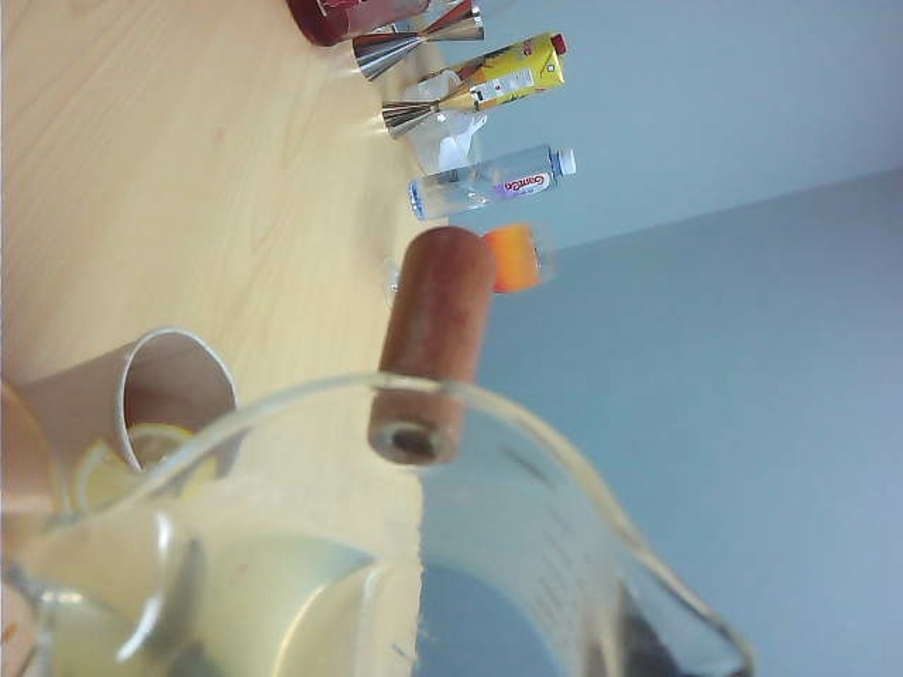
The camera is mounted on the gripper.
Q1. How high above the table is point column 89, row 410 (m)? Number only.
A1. 0.077

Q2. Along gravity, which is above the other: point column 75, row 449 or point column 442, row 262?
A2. point column 442, row 262

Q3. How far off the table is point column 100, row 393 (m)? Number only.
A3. 0.082

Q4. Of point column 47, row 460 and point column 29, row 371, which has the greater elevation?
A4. point column 47, row 460

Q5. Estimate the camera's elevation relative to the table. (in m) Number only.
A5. 0.296

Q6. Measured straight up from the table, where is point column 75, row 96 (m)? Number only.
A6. 0.000

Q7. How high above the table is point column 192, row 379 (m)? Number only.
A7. 0.079

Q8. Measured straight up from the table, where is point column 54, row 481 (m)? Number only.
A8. 0.041

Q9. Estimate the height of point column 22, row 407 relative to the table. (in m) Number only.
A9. 0.029

